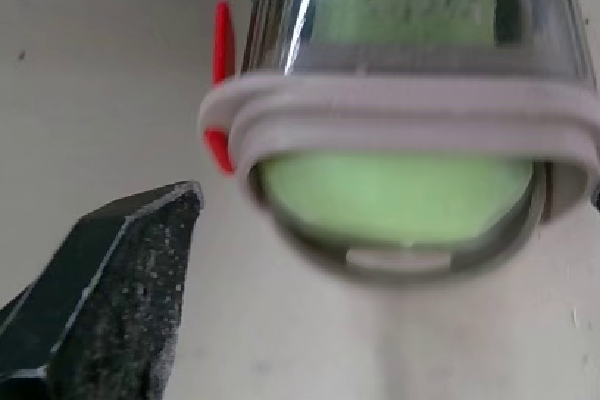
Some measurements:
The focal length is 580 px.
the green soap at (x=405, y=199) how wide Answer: 1.4 cm
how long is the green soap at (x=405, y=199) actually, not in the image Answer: 4.1 cm
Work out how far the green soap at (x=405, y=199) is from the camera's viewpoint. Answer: 9.3 cm
